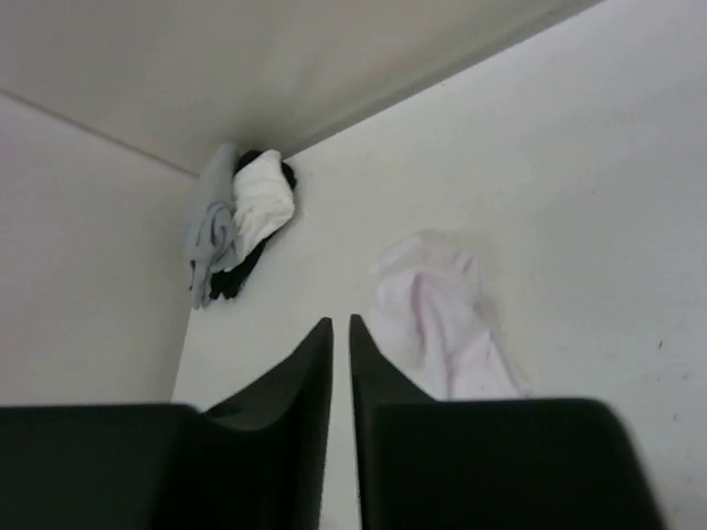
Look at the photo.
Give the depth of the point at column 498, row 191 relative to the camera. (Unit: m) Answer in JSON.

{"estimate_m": 0.350}

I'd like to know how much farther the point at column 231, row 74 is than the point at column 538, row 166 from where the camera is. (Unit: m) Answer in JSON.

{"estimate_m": 0.193}

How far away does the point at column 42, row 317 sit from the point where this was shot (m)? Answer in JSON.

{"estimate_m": 0.673}

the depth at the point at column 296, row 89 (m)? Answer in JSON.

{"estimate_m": 0.534}

